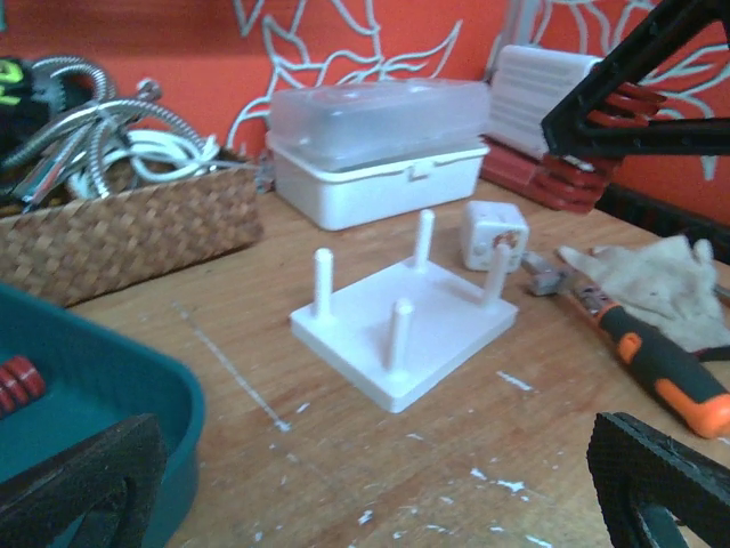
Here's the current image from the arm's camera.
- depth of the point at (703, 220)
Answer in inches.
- around 23.3 inches
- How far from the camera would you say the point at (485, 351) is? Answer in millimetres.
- around 362 millimetres
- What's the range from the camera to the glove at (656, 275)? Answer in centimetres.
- around 43.6 centimetres
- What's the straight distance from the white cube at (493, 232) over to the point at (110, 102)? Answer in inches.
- around 14.4 inches
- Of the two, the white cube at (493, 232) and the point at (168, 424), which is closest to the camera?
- the point at (168, 424)
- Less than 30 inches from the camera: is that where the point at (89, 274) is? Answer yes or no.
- yes
